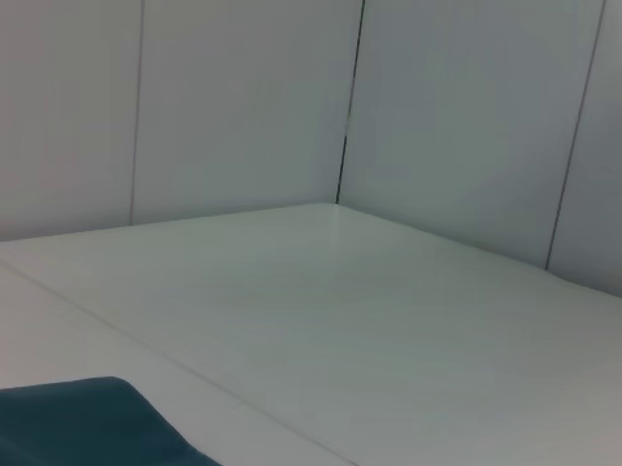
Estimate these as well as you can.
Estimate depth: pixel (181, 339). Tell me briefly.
In this image, the depth of pixel (181, 339) is roughly 70.8 cm.

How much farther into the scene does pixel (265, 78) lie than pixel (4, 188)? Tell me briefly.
Pixel (265, 78) is more remote from the camera than pixel (4, 188) by 22.4 cm.

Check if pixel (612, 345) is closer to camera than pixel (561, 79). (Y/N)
Y

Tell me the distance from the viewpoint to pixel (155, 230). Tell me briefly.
Pixel (155, 230) lies at roughly 104.8 cm from the camera.

